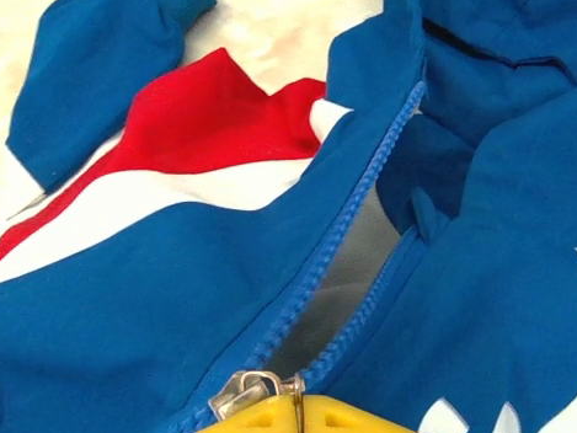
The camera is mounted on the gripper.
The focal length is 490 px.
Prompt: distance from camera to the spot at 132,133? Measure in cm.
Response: about 26 cm

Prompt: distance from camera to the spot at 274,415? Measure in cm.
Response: about 8 cm

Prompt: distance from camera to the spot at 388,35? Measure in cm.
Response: about 22 cm

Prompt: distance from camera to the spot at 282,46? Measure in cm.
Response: about 33 cm

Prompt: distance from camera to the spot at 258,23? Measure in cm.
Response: about 34 cm

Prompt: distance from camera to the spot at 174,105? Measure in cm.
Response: about 26 cm

